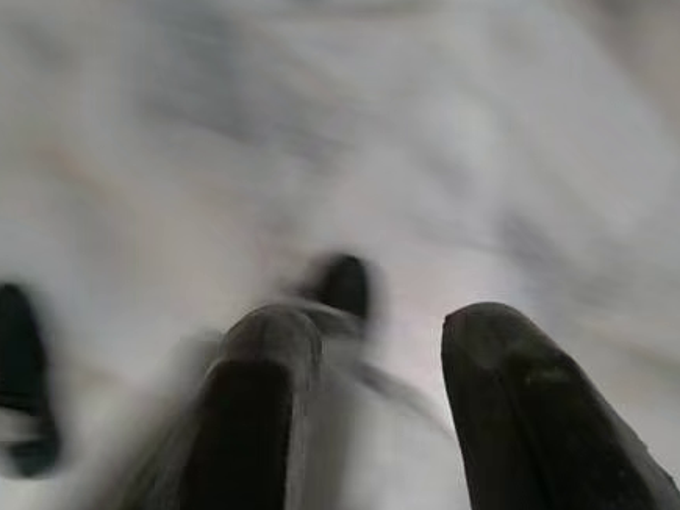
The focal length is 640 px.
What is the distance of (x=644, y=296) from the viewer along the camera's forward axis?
2.018ft

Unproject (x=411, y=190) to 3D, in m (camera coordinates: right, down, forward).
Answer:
(0.070, -0.063, 0.617)

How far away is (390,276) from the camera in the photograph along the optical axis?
0.619m

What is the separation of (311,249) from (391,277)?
83mm

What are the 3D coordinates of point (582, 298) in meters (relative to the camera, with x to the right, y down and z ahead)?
(0.238, 0.042, 0.615)

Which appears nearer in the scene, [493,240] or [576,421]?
[576,421]

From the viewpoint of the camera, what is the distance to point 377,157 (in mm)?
617

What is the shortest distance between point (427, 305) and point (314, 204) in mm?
148

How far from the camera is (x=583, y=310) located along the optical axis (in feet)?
2.019

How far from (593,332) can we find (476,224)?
0.520 ft

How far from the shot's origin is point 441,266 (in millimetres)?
617

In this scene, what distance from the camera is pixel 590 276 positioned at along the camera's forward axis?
0.614 metres

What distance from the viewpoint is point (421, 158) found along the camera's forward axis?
0.616 metres

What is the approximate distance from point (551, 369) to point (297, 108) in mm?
572

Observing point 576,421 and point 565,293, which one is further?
point 565,293

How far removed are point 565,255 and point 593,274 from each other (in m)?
0.034

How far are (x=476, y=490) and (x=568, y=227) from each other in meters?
0.575

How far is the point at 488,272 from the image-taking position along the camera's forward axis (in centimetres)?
61.6

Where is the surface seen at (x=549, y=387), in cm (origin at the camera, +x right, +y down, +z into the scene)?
(2.3, 1.4, 6.7)

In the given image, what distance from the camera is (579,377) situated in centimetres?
7.0
